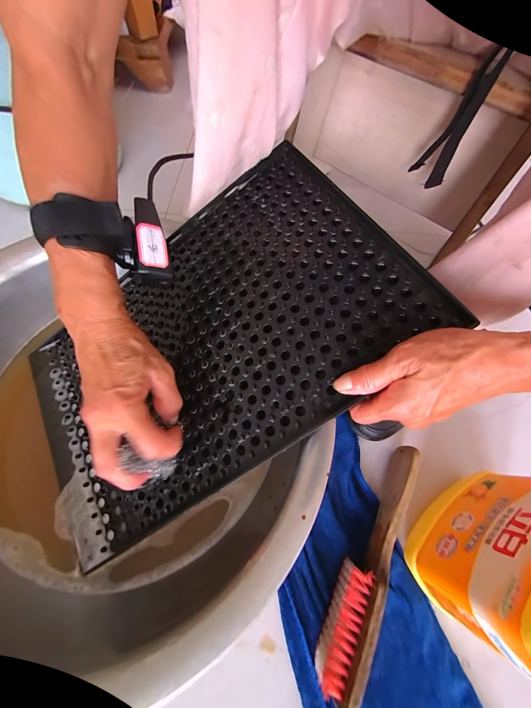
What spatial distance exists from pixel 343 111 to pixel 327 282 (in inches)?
13.39

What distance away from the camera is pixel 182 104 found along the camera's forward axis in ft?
2.32

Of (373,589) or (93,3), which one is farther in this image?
(373,589)

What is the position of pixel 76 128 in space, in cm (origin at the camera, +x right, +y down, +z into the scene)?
(-13.1, -15.6, 17.4)

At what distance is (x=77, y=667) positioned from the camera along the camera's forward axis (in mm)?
171

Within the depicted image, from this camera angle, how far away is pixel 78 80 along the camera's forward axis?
172 millimetres

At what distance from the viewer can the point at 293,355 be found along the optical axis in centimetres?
22.6

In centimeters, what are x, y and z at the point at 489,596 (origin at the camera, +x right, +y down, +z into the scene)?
(15.4, 16.7, 17.0)

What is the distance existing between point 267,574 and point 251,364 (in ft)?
0.53

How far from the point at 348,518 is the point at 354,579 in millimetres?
59

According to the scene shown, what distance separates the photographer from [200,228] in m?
0.29

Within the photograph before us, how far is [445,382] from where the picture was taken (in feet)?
0.51

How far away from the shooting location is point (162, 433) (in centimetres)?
19.4

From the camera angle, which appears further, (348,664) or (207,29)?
(348,664)

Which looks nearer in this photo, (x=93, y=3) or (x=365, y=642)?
(x=93, y=3)

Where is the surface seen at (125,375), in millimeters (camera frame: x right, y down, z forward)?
(-105, 16, 188)

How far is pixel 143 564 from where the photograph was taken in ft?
0.78

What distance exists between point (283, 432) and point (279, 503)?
6.0 centimetres

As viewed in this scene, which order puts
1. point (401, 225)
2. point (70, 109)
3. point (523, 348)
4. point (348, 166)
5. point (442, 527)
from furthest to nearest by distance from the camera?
point (401, 225), point (348, 166), point (442, 527), point (70, 109), point (523, 348)

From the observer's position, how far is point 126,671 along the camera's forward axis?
16.1 centimetres

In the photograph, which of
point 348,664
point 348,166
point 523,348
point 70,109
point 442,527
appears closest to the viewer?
point 523,348

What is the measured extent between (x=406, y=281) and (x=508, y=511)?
21.3 cm

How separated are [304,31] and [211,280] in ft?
0.63
